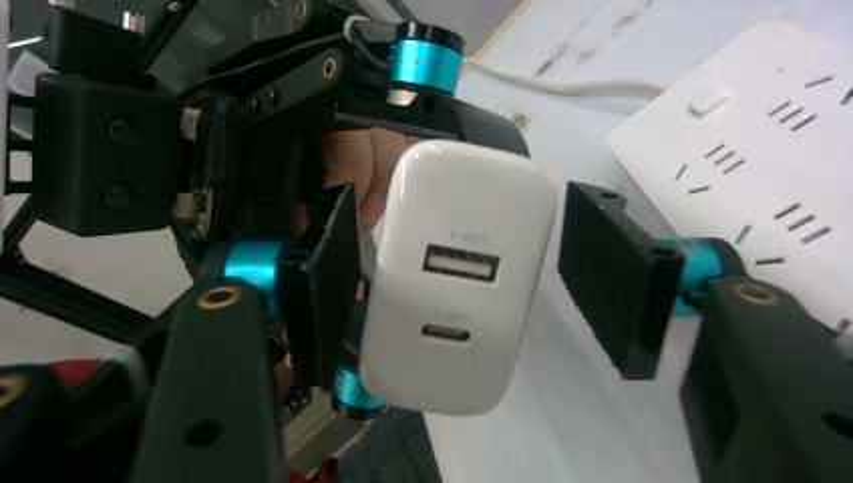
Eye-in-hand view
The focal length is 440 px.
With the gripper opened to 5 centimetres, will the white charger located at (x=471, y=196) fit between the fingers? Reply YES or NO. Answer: YES
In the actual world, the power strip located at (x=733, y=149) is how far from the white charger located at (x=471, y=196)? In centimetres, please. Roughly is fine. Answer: 14
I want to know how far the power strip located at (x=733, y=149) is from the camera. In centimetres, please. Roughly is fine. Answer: 17
